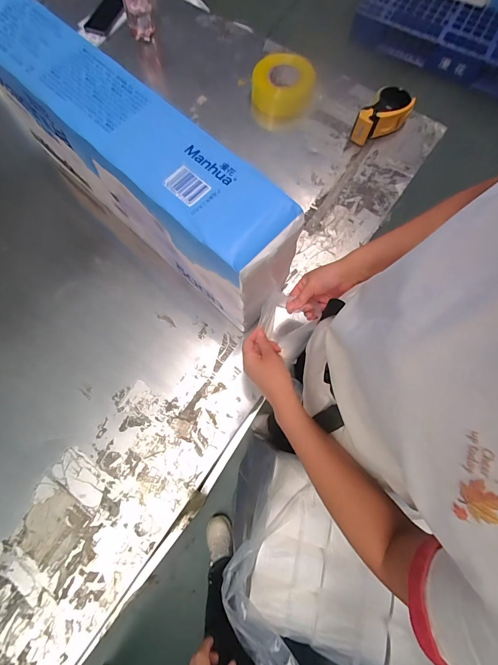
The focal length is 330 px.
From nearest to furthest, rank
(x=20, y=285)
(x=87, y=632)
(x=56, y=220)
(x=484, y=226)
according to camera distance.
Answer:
(x=484, y=226) → (x=87, y=632) → (x=20, y=285) → (x=56, y=220)

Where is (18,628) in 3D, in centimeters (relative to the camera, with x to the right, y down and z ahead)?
(-40.5, 51.5, 56.5)

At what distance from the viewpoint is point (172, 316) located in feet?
2.358

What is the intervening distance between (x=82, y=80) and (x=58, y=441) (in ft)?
2.104

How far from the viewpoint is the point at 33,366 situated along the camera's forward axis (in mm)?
670

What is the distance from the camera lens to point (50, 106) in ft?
1.544

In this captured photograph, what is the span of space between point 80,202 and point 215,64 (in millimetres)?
571

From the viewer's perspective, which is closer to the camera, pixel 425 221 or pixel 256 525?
pixel 425 221

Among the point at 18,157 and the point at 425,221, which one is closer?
the point at 425,221

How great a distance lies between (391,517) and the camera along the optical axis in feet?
1.364

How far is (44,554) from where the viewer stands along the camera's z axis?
591mm

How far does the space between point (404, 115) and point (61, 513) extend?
1216 millimetres

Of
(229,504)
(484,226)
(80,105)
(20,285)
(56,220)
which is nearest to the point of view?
(484,226)

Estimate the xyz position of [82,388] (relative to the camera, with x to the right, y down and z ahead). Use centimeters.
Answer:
(-35.0, 11.6, 67.0)

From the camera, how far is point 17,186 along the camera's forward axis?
0.828 m

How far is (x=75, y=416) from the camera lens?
65.6cm

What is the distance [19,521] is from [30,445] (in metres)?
0.135

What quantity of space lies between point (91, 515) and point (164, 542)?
0.148 metres

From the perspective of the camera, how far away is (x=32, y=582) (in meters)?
0.581

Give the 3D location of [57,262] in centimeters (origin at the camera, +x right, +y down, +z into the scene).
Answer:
(-46.2, -16.9, 75.5)

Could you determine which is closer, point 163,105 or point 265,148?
point 163,105

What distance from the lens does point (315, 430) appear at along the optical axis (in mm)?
470

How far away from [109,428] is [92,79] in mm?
612
